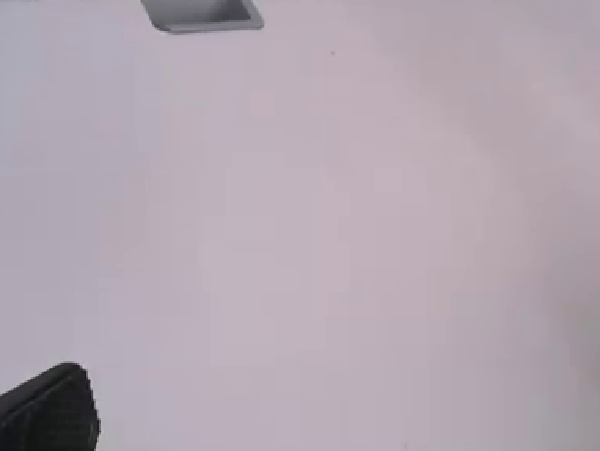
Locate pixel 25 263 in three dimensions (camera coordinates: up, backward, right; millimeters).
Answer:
(-13, -250, -102)

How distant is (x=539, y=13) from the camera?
495 mm

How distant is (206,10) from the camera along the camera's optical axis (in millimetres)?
403

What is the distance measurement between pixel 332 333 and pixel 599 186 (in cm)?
23.2

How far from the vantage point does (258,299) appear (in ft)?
0.885

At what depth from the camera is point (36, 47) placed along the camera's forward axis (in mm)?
308

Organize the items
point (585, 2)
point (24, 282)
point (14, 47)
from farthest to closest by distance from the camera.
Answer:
1. point (585, 2)
2. point (14, 47)
3. point (24, 282)

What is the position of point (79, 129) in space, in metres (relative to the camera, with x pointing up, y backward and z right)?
(0.044, -0.290, -0.098)

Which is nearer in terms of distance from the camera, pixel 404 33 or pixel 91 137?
pixel 91 137

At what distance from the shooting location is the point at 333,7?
0.404 metres

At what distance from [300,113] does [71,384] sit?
0.259m

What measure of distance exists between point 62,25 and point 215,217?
132 millimetres

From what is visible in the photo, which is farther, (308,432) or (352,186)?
(352,186)

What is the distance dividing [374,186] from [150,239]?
0.119 m

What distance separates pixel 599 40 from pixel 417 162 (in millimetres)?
288

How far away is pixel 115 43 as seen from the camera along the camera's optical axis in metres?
0.325

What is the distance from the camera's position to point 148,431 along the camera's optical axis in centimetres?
23.0

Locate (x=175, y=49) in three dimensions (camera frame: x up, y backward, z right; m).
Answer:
(0.095, -0.336, -0.067)

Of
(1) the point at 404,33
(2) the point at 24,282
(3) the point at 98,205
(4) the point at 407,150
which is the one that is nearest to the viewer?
(2) the point at 24,282

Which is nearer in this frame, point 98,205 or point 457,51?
point 98,205

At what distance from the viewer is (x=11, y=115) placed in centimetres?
28.3

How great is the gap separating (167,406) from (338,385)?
0.222 feet

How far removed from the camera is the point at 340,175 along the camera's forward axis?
32.2cm
